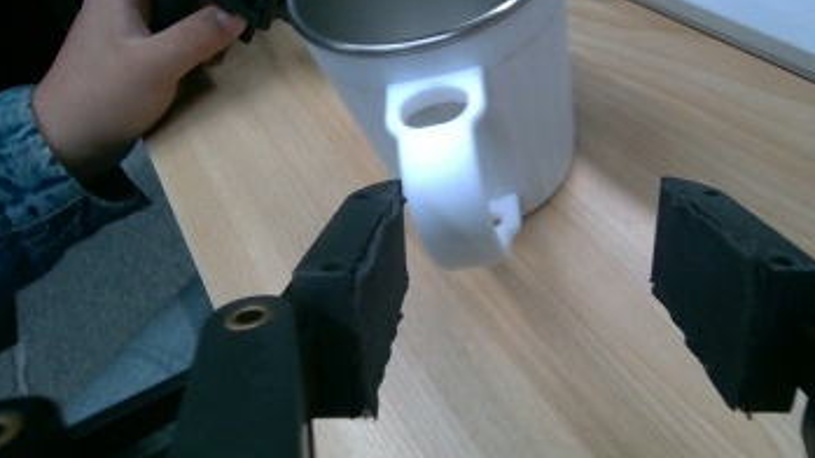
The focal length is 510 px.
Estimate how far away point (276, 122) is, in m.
0.276
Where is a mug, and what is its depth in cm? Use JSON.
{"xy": [428, 8], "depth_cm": 20.0}
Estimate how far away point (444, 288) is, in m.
0.199
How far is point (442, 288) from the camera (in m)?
0.199
